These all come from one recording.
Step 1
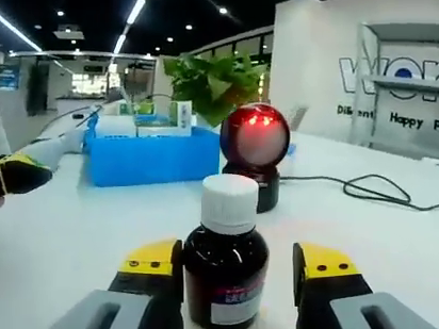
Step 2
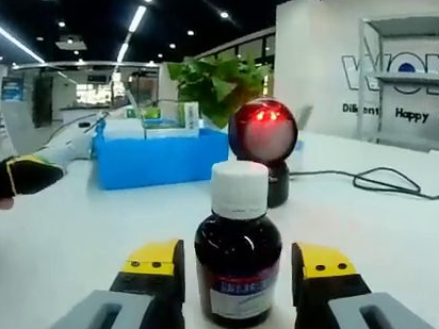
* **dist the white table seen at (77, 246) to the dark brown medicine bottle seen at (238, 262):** 18 centimetres
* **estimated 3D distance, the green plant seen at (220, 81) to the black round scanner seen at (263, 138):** 38 centimetres
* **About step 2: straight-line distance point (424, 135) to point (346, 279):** 251 centimetres
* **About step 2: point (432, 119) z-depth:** 146 centimetres
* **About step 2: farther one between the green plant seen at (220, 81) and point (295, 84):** point (295, 84)
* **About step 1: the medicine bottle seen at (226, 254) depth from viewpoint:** 10 centimetres
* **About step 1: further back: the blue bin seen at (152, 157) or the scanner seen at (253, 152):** the blue bin
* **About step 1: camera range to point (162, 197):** 31 centimetres
